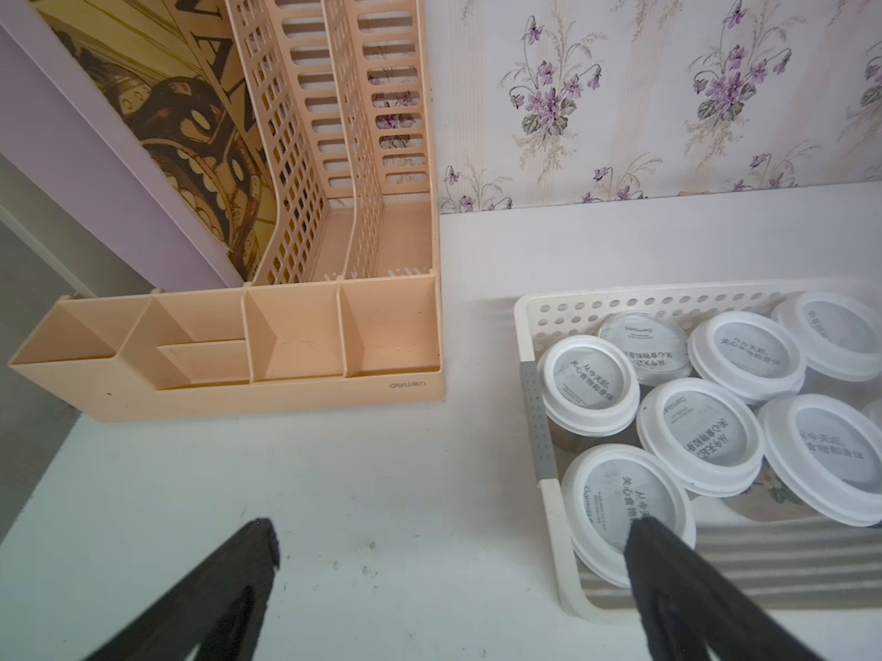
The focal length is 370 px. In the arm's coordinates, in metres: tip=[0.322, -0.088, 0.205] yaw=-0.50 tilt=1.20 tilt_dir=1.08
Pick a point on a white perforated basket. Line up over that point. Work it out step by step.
White perforated basket: pixel (810, 563)
Spot straight below the gripper: (460, 622)
Offset right in the picture ≈ 0.237 m
Offset up in the picture ≈ 0.027 m
Picture right, in the arm's axes = (cos(yaw), sin(yaw)) = (cos(-0.50), sin(-0.50)) = (0.878, -0.479)
Picture up, in the arm's axes = (-sin(yaw), cos(yaw)) = (0.479, 0.878)
Move = offset right · picture right + offset up · picture up = 0.237 · (0.878, -0.479) + 0.027 · (0.479, 0.878) = (0.221, -0.090) m
Target = tip + move = (0.322, -0.088) + (0.221, -0.090) = (0.543, -0.178) m
Distance to move = √(0.221² + (-0.090)²) = 0.239 m
Lined up already (within 0.02 m)? 0.239 ≥ 0.02, so no
